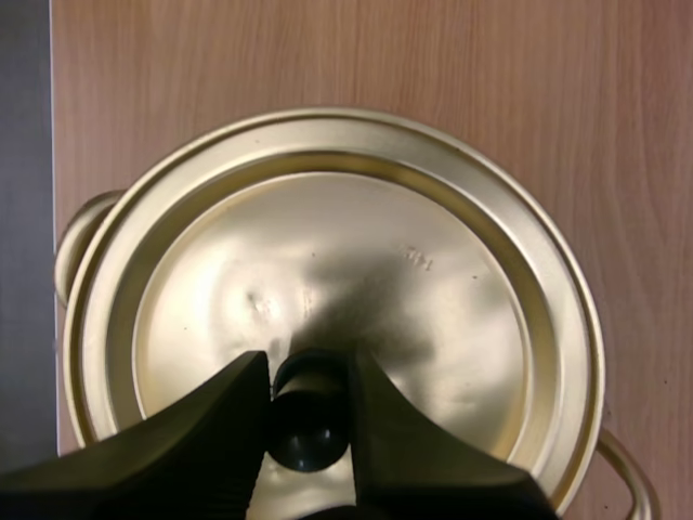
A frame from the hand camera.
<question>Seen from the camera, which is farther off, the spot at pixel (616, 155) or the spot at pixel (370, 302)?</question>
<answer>spot at pixel (616, 155)</answer>
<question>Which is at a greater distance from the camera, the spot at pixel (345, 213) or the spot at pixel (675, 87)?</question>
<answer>spot at pixel (675, 87)</answer>
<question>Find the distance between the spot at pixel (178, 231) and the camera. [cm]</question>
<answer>14.9</answer>
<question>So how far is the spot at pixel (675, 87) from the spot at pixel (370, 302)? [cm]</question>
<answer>18.5</answer>
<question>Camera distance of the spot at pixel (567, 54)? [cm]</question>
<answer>20.4</answer>
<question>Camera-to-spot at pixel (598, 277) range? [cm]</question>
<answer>21.1</answer>
